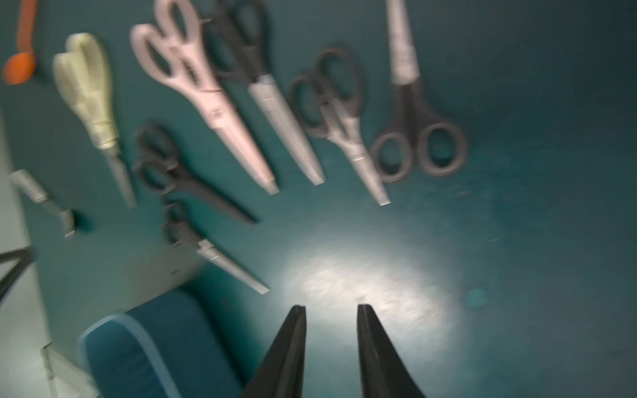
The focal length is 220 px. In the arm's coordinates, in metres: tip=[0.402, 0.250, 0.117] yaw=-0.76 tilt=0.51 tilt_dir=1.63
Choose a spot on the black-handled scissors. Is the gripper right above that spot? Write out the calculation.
Black-handled scissors: pixel (160, 159)
Going straight down, the gripper lands at: (322, 323)
Gap right in the image ~ -0.238 m
Gap up in the image ~ 0.068 m
Image right, in the arm's axes = (cos(yaw), sin(yaw)) = (cos(-0.76), sin(-0.76)) = (0.725, -0.689)
Image up, in the arm's axes = (-sin(yaw), cos(yaw)) = (0.689, 0.725)
Move = gap right * image right + gap up * image up = -0.238 * (0.725, -0.689) + 0.068 * (0.689, 0.725) = (-0.126, 0.213) m
Goal = tip + move = (0.402, 0.250) + (-0.126, 0.213) = (0.276, 0.463) m
Distance to move = sqrt((-0.126)**2 + 0.213**2) = 0.247 m
Lined up (within 0.02 m)? 0.247 >= 0.02, so no
